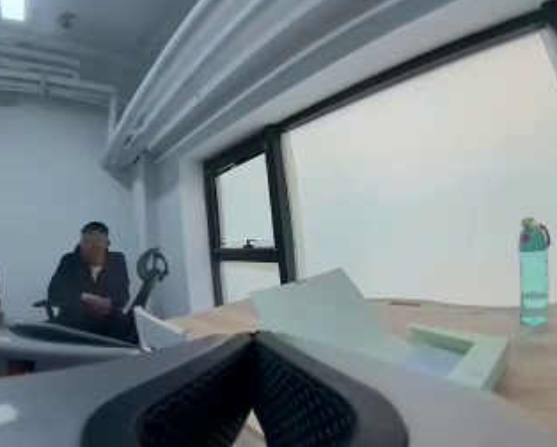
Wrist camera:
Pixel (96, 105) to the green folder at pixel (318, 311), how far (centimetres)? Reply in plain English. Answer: Pixel (96, 105) and the green folder at pixel (318, 311) are 326.5 centimetres apart.
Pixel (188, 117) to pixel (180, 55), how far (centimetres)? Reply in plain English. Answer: Pixel (188, 117) and pixel (180, 55) are 88.8 centimetres apart.
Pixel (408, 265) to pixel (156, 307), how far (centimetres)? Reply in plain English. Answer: Pixel (408, 265) and pixel (156, 307) are 248.5 centimetres apart.
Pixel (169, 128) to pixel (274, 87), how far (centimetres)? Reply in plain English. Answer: Pixel (169, 128) and pixel (274, 87) are 107.6 centimetres apart.
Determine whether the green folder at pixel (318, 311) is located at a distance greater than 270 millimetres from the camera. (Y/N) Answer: Y
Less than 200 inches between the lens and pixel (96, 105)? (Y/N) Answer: Y
